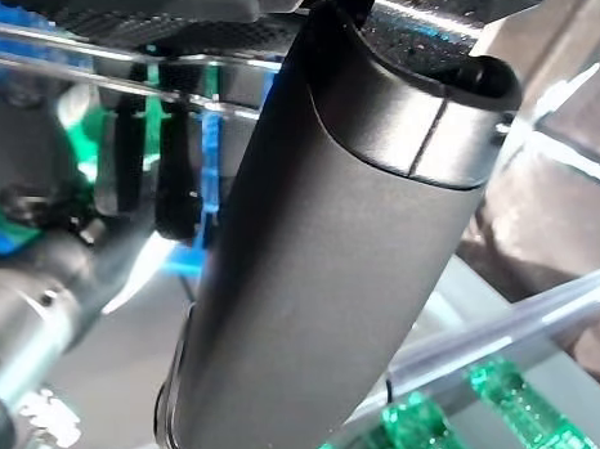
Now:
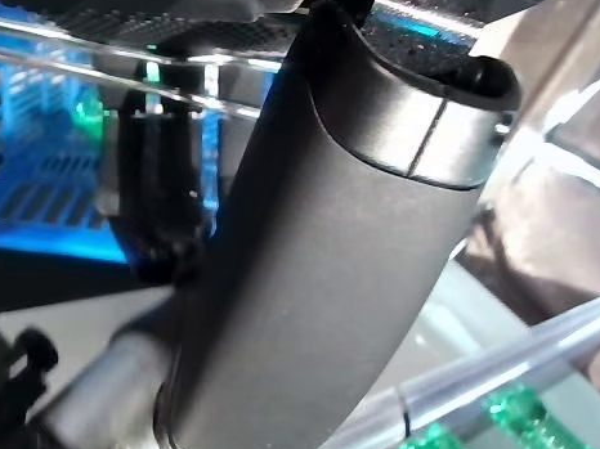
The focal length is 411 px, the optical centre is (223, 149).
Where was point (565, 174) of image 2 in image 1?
[554, 161]
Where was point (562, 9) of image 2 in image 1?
[551, 0]
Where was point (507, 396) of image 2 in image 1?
[488, 368]
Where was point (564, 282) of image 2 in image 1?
[551, 266]
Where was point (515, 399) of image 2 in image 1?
[495, 371]
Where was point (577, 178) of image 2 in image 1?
[567, 165]
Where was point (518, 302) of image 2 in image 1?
[505, 284]
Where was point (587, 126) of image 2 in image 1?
[576, 115]
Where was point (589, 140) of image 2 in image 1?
[576, 128]
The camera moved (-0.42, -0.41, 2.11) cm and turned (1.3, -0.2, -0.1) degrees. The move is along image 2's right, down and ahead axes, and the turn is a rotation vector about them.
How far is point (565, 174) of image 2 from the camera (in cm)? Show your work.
Same point in image 1: (554, 161)
Lens distortion: small
With the camera's turn undone = (554, 161) rotated by (-1.3, 0.2, 0.1) degrees = (557, 171)
Parallax in x = 557 − 565 = -8 px, too small to triangulate
Estimated depth ≈ 93.0 cm
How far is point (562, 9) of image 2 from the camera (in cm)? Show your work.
Same point in image 1: (551, 0)
Lens distortion: small
With the camera's turn undone = (551, 0) rotated by (-1.3, 0.2, 0.1) degrees = (551, 11)
Parallax in x = 551 − 562 = -11 px
Pixels from centre = 551 − 223 = 328 px
Depth = (focal length × move right − pixels from centre × move ahead) / parallax = (411 × (-0.42) − 328 × 2.11) / (-11) = (-172.62 − 692.08) / (-11) = -864.7 / (-11) = 78.6 cm
